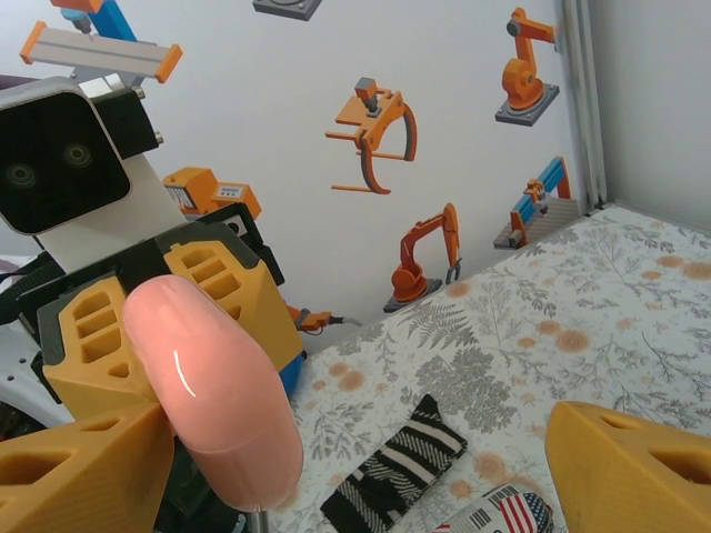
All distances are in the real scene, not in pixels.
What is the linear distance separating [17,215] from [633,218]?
2.717ft

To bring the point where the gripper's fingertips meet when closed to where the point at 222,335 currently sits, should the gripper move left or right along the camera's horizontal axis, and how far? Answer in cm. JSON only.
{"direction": "left", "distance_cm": 2.7}

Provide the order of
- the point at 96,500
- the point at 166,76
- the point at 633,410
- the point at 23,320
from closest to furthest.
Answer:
the point at 96,500, the point at 23,320, the point at 633,410, the point at 166,76

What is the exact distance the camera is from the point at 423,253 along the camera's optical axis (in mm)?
815

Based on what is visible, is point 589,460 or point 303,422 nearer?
point 589,460

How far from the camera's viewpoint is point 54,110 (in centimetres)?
13.8

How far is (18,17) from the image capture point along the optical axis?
527 millimetres

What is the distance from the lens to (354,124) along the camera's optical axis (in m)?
0.691

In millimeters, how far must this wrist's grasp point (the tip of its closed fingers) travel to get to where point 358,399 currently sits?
540

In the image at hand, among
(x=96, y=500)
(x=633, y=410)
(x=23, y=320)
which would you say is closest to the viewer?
(x=96, y=500)

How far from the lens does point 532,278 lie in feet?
2.289

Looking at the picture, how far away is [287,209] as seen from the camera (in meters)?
0.713

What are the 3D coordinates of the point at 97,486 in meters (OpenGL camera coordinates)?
(-0.042, -0.036, -0.070)

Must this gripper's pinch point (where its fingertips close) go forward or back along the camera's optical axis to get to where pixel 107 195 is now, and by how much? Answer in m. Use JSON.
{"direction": "forward", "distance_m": 0.065}

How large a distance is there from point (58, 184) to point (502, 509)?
0.413 metres

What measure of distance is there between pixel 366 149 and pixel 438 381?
0.378 m

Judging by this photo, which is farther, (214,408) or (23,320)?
(23,320)

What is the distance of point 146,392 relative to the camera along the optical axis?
0.105 m

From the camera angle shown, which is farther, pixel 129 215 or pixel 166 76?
pixel 166 76

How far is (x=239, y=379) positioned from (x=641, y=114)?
2.818ft

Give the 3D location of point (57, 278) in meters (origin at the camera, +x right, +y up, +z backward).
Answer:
(-0.120, -0.005, -0.175)

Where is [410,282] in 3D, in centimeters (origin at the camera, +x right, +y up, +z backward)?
(10.2, -3.2, -83.1)

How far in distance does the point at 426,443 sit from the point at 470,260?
437 millimetres

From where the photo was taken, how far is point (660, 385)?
46.5cm

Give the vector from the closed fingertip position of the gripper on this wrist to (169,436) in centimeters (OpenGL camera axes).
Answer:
(-4.1, -0.3, -0.1)

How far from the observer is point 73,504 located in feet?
0.211

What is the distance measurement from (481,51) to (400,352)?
49.5 cm
